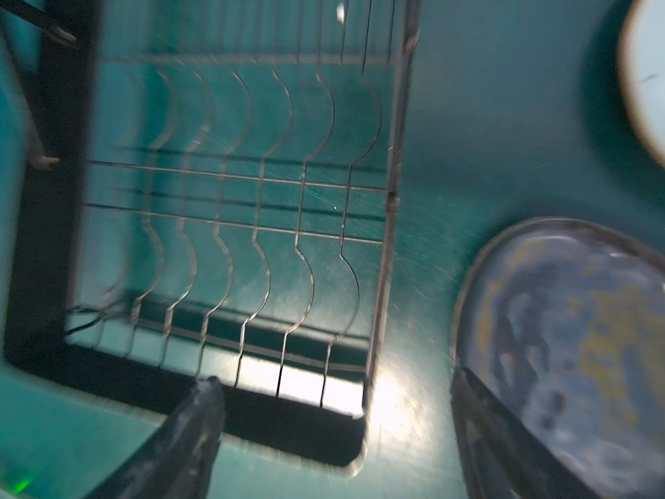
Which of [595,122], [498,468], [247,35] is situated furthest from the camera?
[247,35]

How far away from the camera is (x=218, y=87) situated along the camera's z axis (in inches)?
9.62

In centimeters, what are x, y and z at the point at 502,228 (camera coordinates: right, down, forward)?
(13.0, -1.5, 21.5)

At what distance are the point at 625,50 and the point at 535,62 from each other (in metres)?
0.05

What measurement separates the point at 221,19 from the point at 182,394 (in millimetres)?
301

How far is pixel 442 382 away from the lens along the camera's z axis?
23.0cm

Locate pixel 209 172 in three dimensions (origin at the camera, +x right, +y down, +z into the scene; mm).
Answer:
(-111, -66, 245)

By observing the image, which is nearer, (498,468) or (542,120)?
(498,468)

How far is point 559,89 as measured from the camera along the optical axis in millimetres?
201

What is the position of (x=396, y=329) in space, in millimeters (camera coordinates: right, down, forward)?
(53, 60, 234)

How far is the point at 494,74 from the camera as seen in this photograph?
0.21m

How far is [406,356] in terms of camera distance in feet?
0.77

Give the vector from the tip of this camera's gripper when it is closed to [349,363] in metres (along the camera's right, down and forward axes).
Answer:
(0.016, 0.045, 0.145)

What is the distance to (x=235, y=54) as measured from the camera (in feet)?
0.78

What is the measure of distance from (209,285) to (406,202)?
0.19m

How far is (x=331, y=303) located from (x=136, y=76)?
0.28 m

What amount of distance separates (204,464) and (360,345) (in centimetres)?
16.7

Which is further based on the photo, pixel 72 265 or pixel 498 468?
pixel 72 265

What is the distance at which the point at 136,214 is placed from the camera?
10.68 inches

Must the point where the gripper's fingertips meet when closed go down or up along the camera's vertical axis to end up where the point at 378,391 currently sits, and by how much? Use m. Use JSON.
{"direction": "down", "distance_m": 0.066}

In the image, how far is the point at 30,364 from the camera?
0.762 ft

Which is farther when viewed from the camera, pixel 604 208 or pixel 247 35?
pixel 247 35

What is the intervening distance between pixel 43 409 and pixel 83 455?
6.7cm

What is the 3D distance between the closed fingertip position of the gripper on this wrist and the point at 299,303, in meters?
0.15

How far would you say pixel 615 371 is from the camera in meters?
0.21

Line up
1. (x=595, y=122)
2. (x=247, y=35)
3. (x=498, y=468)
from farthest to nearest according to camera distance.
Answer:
(x=247, y=35)
(x=595, y=122)
(x=498, y=468)

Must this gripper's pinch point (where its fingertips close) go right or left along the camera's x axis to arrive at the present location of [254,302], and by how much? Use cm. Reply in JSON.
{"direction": "left", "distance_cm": 6.7}
